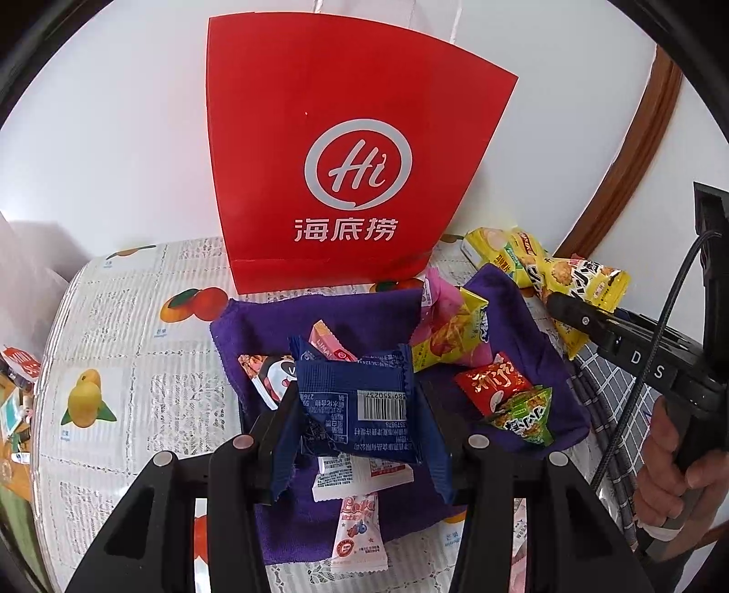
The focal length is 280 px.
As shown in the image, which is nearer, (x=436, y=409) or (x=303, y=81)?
(x=436, y=409)

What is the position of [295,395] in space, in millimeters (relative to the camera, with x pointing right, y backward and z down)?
(-25, -103, 30)

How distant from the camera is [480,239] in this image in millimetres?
377

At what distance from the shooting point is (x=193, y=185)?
0.886ft

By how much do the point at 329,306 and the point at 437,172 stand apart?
157mm

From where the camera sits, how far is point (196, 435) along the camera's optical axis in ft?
0.626

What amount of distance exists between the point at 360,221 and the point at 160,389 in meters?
0.243

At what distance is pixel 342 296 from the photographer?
26.7cm

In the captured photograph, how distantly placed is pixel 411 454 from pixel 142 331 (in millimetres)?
289

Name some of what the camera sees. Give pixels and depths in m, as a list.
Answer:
- red paper bag (346,151): 0.178 m
- purple cloth (346,319): 0.270 m
- green packet (523,418): 0.220 m
- red packet (494,381): 0.247 m
- dark blue snack packet (359,410): 0.104 m
- table (127,365): 0.206 m

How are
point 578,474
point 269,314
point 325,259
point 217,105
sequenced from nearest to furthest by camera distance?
point 578,474 → point 217,105 → point 269,314 → point 325,259

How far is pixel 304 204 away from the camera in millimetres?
212

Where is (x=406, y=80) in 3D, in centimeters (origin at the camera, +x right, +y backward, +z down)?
(3.0, -13.6, -15.8)

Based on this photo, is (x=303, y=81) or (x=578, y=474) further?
(x=303, y=81)

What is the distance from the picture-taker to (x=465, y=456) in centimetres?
7.0

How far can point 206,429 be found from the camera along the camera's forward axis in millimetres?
196

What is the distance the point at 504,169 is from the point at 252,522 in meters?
0.482

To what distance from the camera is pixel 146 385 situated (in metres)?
0.202
